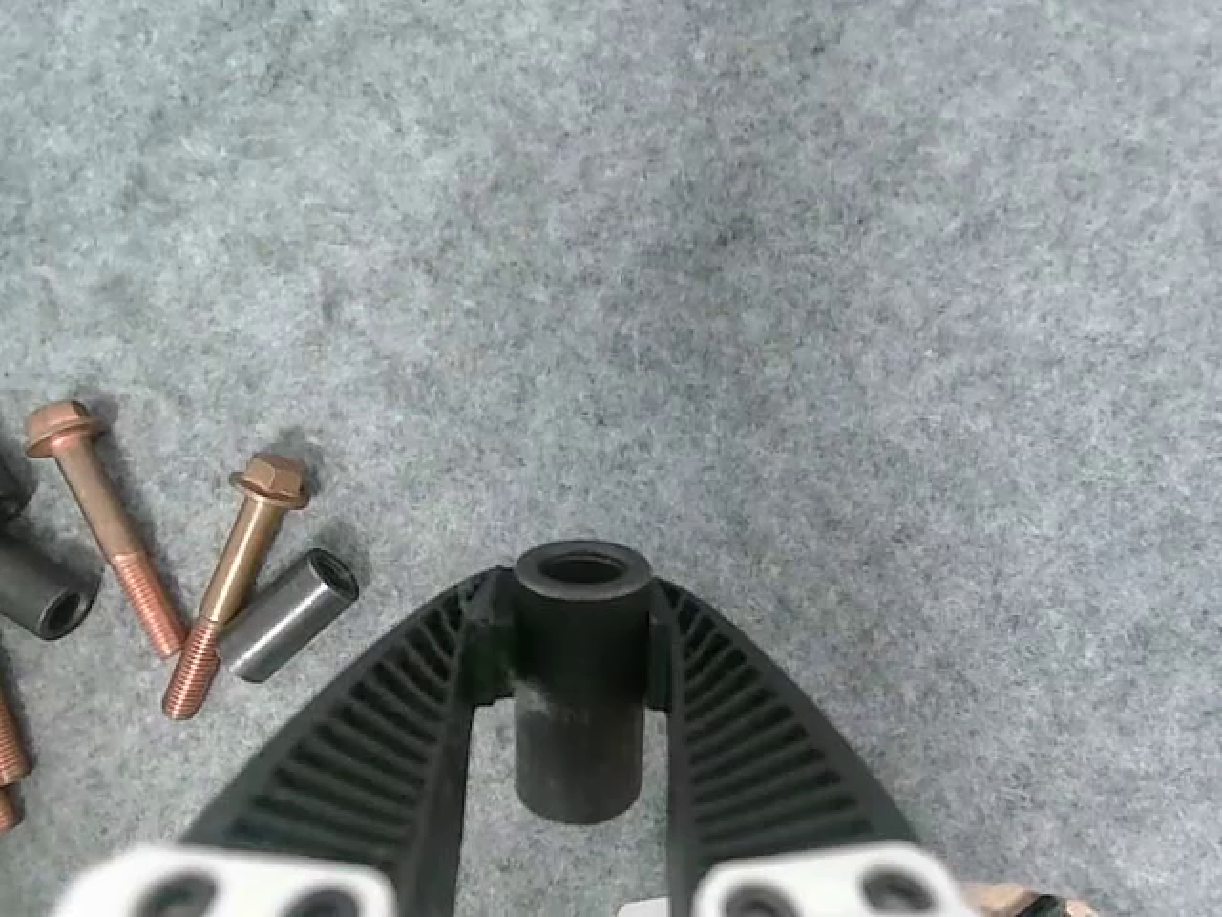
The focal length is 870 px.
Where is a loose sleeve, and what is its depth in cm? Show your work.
Pixel: (289, 612)
Edges: (263, 592), (308, 641)
Span in the image = √((308 − 263)² + (641 − 592)²) = 67 px
Physical span ≈ 1.7 cm
Distance from the camera = focal length × physical span ÷ span in the image = 870 × 1.7 ÷ 67 = 22.1 cm
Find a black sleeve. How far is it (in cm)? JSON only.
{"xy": [577, 669], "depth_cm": 12.1}
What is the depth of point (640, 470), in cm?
22.2
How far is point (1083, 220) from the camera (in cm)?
20.9
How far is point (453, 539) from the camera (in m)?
0.23
